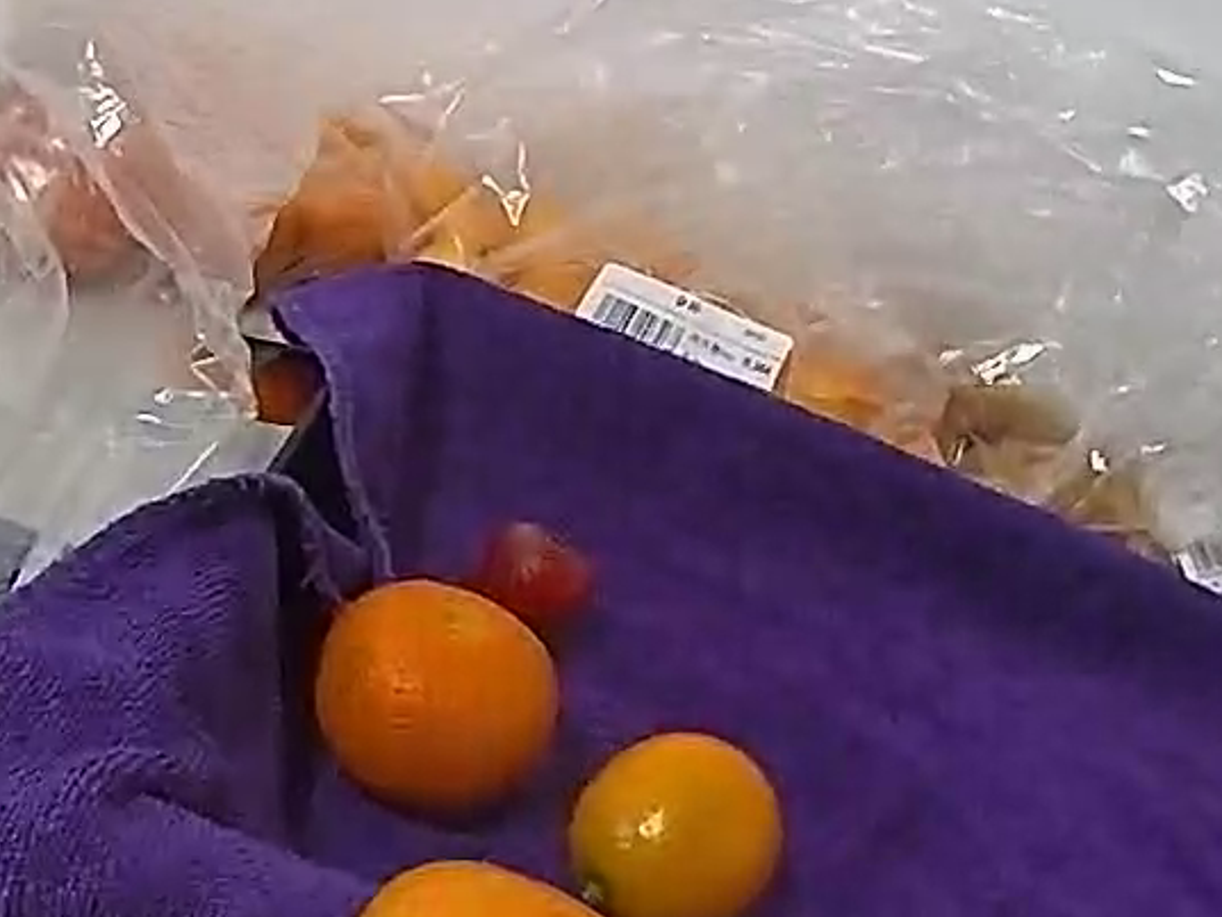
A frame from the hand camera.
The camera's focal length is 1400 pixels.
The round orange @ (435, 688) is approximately 0.04 m in width.
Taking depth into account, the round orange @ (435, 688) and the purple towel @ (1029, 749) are 0.16 m apart.
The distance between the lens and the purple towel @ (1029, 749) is 0.31 m.
